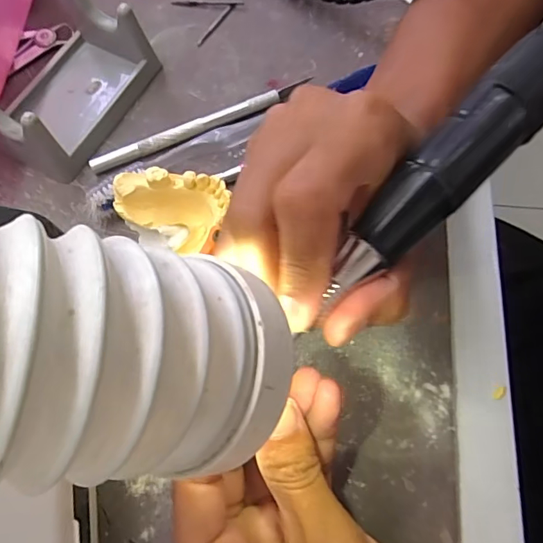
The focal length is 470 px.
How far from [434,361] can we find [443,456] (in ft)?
0.144

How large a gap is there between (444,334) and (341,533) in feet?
0.397

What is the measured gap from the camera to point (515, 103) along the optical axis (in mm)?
157

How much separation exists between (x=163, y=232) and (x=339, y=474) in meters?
0.142

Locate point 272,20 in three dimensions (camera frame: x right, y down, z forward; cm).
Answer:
(0.1, -16.5, 31.4)

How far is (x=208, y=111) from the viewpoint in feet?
0.904

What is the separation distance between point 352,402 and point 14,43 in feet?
0.976

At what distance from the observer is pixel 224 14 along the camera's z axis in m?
0.312

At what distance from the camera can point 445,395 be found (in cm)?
21.9

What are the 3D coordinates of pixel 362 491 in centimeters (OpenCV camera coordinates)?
(4.1, 9.9, 20.4)

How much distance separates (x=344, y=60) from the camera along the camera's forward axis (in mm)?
297

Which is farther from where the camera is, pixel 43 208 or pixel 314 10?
pixel 314 10

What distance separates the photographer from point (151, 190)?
22.6 centimetres

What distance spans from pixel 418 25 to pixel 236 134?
0.115 meters

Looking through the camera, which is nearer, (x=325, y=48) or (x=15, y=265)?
(x=15, y=265)

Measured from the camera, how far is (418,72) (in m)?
0.236

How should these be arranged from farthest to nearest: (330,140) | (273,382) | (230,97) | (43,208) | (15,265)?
(230,97)
(43,208)
(330,140)
(273,382)
(15,265)

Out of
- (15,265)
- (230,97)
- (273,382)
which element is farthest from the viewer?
(230,97)

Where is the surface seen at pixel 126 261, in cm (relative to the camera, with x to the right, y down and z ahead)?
(-3.2, -0.2, 10.5)

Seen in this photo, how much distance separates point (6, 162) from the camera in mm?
272

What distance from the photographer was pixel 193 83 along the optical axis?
29.1cm

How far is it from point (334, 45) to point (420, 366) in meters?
0.209

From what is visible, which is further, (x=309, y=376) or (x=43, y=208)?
(x=43, y=208)
